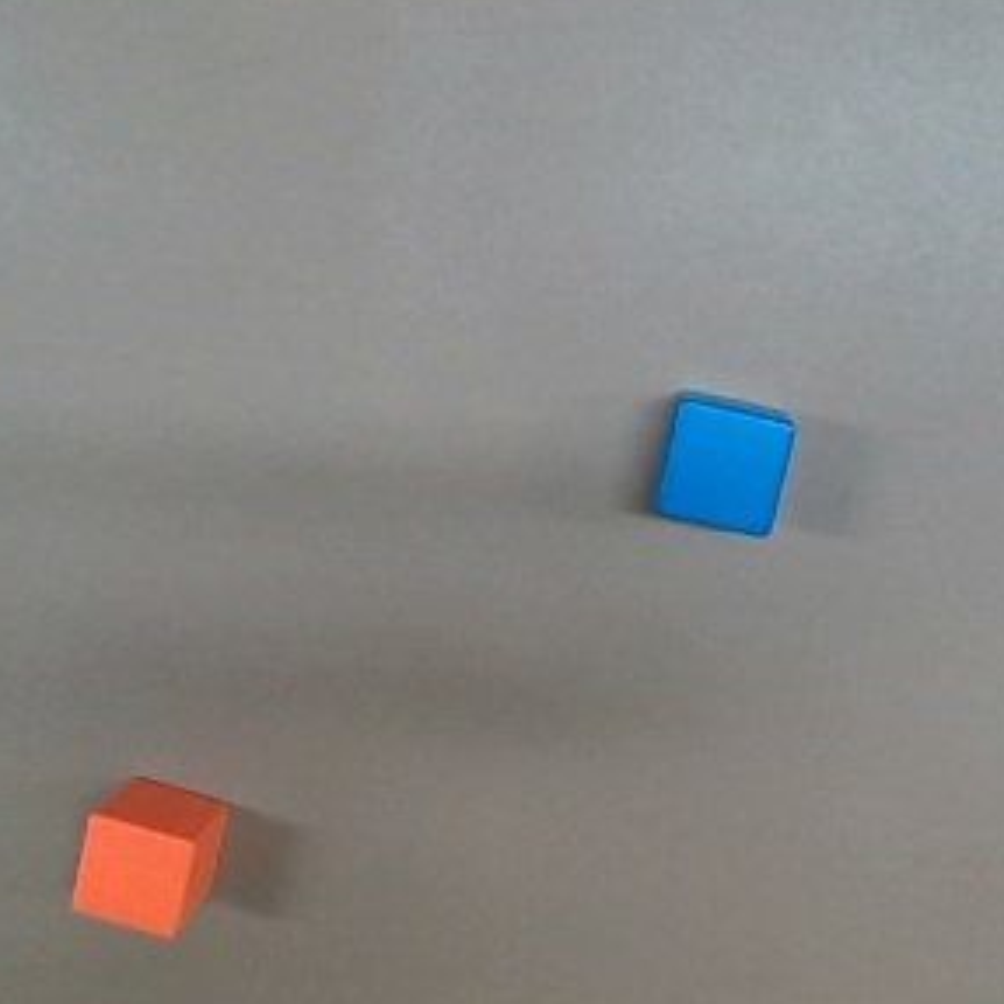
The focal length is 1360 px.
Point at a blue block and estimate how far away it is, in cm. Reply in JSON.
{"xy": [722, 481], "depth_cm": 56.2}
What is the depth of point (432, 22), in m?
0.574
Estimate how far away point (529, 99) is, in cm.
57.9
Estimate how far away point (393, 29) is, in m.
0.575
